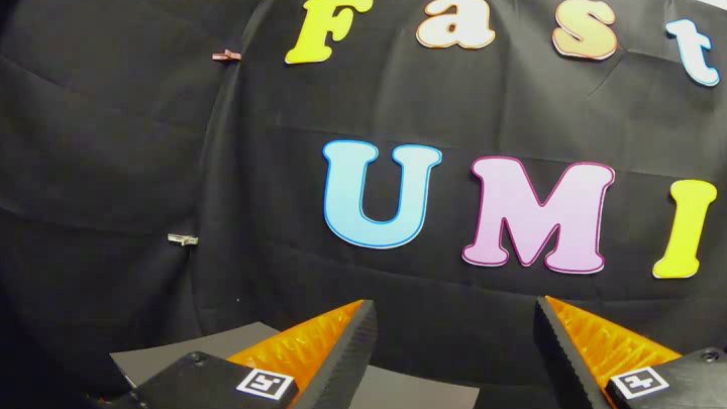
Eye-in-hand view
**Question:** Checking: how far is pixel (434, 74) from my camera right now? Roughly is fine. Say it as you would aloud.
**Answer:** Thirty-one inches.

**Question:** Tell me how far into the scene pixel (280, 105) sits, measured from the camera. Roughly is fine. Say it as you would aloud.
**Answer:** Thirty-seven inches.

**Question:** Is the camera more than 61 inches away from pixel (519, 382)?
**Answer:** No.

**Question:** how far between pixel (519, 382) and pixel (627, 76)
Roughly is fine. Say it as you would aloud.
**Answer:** Thirty-nine inches.

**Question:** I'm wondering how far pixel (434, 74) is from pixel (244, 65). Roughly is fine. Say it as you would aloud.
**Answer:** Twenty-seven inches.

